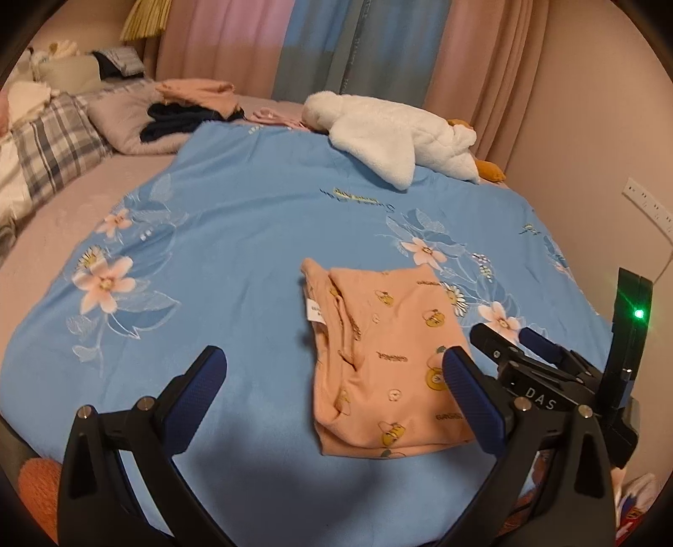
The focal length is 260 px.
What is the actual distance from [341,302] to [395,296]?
0.074 meters

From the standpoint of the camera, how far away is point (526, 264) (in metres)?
0.529

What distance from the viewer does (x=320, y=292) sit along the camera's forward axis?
10.74 inches

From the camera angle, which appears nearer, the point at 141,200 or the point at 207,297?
the point at 207,297

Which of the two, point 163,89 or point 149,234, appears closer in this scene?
point 149,234

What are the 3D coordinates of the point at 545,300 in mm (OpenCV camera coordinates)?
(466, 57, 438)

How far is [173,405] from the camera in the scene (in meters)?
0.062

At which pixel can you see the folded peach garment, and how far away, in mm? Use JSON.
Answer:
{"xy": [387, 362], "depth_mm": 240}

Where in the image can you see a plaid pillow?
(54, 143)

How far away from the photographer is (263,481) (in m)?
0.152

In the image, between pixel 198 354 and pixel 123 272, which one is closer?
pixel 198 354

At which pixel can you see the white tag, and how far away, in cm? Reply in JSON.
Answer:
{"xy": [315, 314], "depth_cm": 23.3}

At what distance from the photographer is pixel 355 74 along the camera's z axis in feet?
3.454

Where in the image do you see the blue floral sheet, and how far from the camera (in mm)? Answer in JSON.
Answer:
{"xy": [235, 236], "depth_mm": 377}

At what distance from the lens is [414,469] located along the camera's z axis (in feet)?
0.587

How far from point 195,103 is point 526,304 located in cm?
97.2

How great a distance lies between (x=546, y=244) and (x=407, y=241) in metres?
0.577

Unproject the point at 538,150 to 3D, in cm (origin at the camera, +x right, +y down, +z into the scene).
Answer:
(121.3, -75.8, 107.0)

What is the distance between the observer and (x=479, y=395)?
74 millimetres

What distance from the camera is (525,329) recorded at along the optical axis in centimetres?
21.3

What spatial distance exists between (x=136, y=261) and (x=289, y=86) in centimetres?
128.5
